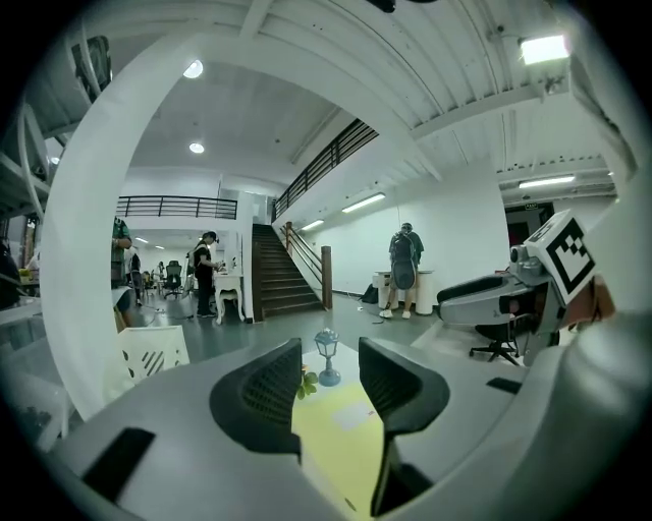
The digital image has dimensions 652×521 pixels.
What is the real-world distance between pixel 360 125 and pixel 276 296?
3650mm

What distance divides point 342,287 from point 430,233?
2711mm

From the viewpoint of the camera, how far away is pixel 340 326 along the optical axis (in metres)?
2.084

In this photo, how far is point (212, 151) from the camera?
422.3cm

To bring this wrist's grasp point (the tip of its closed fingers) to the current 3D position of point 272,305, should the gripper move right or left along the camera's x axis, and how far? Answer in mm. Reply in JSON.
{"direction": "left", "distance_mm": 1018}

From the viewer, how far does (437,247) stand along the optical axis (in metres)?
2.395

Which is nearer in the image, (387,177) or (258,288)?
(258,288)

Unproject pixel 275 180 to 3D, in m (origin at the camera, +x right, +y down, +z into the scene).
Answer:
(-2.332, -3.592, 6.099)

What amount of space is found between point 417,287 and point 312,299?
1.989 meters

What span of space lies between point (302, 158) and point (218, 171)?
3.584 m

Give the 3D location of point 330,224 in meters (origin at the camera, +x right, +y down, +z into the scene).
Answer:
(0.063, -1.206, 4.819)

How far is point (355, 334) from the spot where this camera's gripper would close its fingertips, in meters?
1.925

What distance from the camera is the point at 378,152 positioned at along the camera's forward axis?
1.958 m

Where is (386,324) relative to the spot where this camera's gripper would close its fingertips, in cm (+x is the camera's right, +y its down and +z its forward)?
(82.6, 84.4, 193.6)

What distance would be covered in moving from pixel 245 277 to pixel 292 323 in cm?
101.5

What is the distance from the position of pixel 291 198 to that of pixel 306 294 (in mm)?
3230

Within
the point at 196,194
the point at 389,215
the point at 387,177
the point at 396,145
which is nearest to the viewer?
the point at 396,145

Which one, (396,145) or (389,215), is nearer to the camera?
(396,145)

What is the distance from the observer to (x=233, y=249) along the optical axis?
4.109m

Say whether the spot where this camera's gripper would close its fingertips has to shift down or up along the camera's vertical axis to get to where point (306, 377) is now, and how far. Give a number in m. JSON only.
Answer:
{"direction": "down", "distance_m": 0.245}

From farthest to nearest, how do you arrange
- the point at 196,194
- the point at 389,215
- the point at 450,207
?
the point at 196,194 → the point at 389,215 → the point at 450,207

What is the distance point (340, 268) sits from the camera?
446.5cm

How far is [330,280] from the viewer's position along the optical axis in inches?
117.70

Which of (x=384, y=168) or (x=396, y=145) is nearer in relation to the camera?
(x=396, y=145)

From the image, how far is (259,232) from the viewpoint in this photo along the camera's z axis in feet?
17.290

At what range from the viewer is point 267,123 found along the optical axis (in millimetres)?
3827

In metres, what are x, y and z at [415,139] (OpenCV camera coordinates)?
(1.089, -1.544, 1.479)
